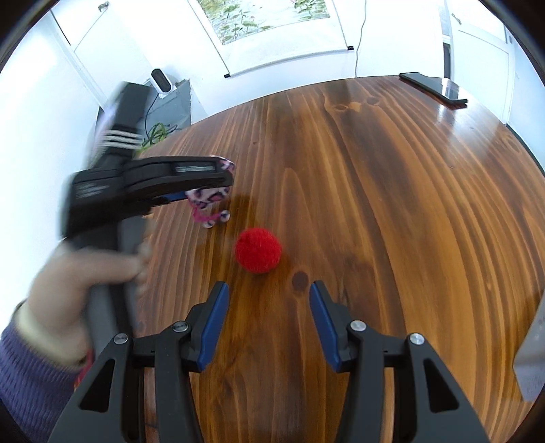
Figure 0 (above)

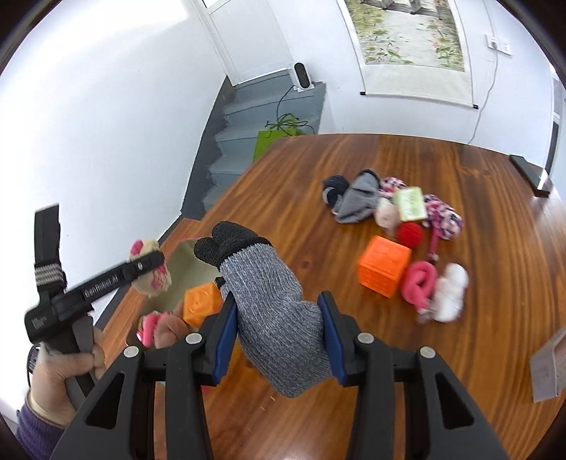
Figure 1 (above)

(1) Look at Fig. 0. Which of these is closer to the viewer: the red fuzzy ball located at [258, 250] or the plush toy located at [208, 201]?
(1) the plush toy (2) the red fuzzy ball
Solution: 2
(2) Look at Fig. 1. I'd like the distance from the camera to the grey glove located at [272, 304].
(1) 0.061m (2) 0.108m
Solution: 2
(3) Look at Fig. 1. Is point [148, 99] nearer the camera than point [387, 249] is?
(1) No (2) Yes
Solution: 1
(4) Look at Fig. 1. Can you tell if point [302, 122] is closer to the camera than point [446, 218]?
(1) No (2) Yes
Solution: 1
